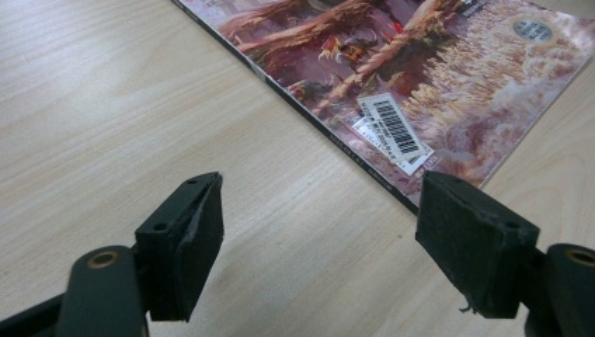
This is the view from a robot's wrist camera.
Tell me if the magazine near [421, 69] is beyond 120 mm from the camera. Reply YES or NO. YES.
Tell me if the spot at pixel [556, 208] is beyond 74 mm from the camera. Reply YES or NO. YES.
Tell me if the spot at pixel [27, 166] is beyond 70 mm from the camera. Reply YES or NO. YES.
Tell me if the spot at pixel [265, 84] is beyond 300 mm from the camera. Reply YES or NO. NO.
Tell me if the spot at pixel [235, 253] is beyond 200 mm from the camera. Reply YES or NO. NO.
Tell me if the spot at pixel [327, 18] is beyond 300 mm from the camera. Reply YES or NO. NO.
